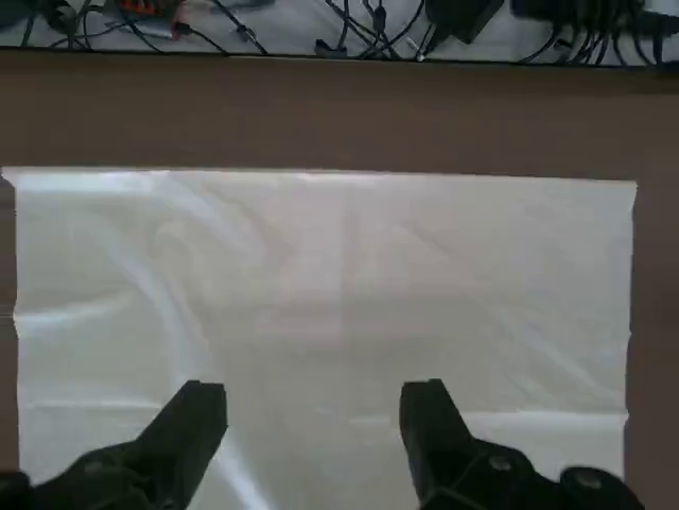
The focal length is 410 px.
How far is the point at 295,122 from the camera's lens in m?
0.597

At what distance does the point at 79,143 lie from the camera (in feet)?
1.888

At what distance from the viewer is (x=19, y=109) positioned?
0.569 m

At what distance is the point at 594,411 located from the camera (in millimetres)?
641

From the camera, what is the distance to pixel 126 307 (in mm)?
582

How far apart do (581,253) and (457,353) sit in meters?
0.249

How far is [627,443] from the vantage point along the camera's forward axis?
25.48 inches

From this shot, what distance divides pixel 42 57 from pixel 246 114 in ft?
0.953

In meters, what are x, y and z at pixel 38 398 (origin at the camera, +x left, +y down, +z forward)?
(0.431, 0.198, 0.576)

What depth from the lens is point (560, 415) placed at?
25.06 inches

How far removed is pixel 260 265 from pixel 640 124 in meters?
0.625

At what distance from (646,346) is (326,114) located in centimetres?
61.9

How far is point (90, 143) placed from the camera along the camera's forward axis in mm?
577

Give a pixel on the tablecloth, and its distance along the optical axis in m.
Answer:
(319, 309), 0.603 m

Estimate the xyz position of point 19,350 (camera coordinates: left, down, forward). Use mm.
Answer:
(455, 128, 572)
